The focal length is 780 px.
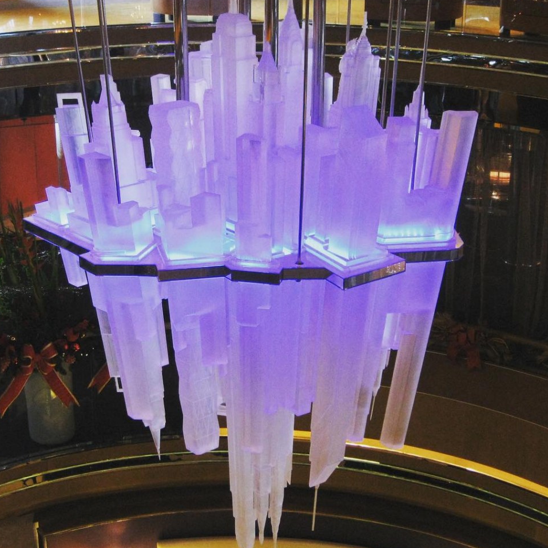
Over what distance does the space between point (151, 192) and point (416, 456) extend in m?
3.74

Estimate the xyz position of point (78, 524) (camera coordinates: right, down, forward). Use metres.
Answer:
(-1.31, 1.67, 5.26)

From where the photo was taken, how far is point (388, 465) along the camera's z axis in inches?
197

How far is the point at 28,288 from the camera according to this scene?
467 centimetres

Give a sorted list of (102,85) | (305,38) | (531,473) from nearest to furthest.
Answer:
(305,38)
(102,85)
(531,473)

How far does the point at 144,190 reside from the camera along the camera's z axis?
157cm

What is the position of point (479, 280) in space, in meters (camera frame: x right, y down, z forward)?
(1.56, 0.05, 5.95)

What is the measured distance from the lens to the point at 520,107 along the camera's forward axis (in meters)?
4.75

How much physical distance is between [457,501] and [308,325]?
3.74m

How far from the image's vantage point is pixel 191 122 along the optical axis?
1.40 m

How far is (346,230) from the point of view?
4.60ft

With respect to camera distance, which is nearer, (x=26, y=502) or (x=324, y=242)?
(x=324, y=242)

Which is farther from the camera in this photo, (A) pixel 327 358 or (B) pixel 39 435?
(B) pixel 39 435

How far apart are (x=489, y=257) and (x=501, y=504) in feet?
6.17

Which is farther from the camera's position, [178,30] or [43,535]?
[43,535]

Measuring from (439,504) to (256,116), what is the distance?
404 cm

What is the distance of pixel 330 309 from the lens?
152 cm

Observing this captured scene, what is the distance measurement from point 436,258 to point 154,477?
4.13 m

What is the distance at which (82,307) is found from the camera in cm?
486

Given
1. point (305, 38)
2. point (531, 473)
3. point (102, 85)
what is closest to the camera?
point (305, 38)

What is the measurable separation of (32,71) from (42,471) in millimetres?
2522

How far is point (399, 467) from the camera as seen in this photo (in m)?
4.98

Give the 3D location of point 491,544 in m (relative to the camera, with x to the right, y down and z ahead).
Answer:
(1.38, 1.72, 4.99)
